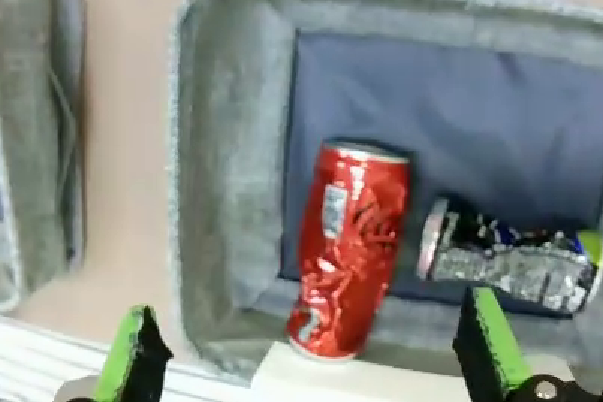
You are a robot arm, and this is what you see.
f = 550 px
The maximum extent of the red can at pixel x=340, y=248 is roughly twelve centimetres.
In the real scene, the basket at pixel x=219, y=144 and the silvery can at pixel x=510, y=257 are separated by eighteen centimetres, point to point.
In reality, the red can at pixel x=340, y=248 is six centimetres wide.
